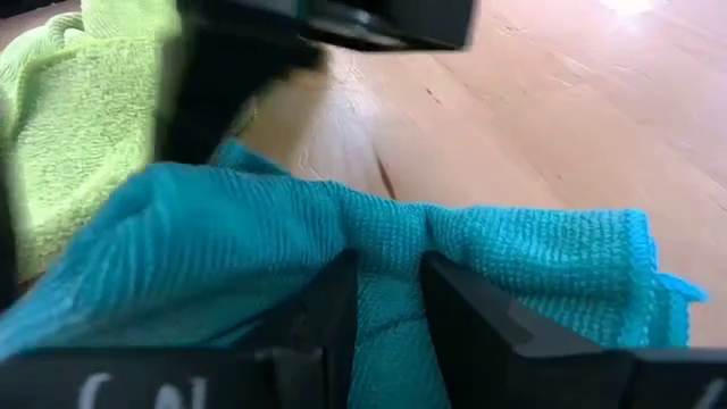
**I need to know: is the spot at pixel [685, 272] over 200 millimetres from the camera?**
no

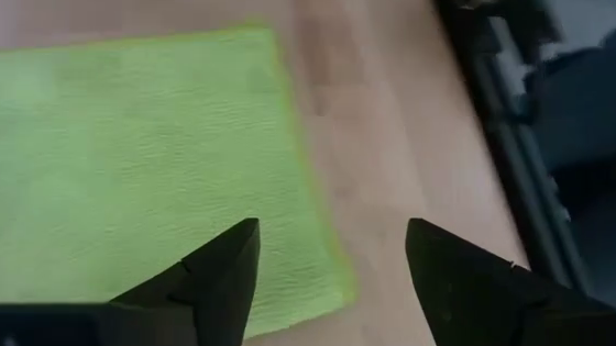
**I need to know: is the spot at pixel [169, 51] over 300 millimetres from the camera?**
no

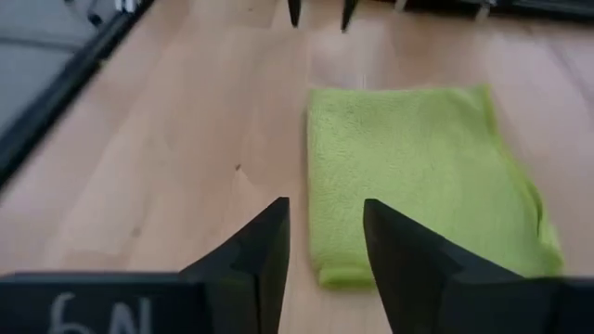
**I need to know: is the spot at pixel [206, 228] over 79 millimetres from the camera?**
yes

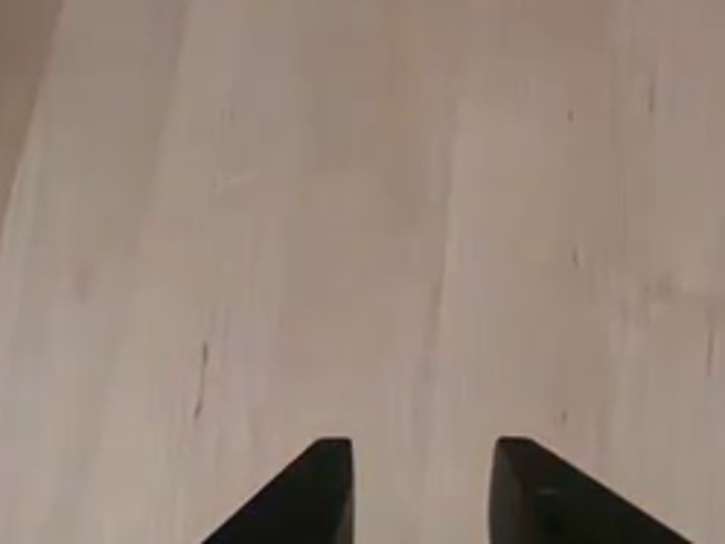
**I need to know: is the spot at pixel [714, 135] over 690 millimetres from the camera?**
no

